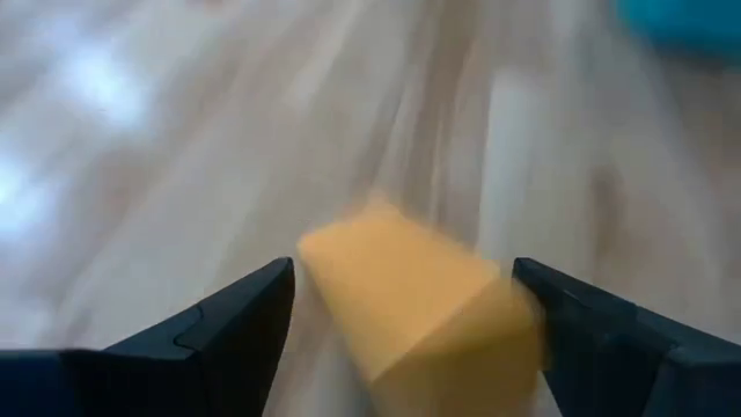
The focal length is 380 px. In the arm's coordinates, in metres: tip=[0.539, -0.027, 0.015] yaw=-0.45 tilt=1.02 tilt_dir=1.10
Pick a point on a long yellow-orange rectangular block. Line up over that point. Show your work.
Long yellow-orange rectangular block: pixel (438, 320)
Going straight down, the gripper lands at: (407, 277)
Error right in the picture ~ 0.004 m
Error up in the picture ~ -0.019 m
Picture right, in the arm's axes = (cos(yaw), sin(yaw)) = (cos(-0.45), sin(-0.45)) = (0.900, -0.435)
Picture up, in the arm's axes = (-sin(yaw), cos(yaw)) = (0.435, 0.900)
Move = error right * picture right + error up * picture up = 0.004 * (0.900, -0.435) + (-0.019) * (0.435, 0.900) = (-0.005, -0.019) m
New position = tip + move = (0.539, -0.027) + (-0.005, -0.019) = (0.534, -0.046) m
Length of the move = sqrt((-0.005)**2 + (-0.019)**2) = 0.01965 m
Lined up before moving (within 0.02 m)? 0.01965 < 0.02, so yes
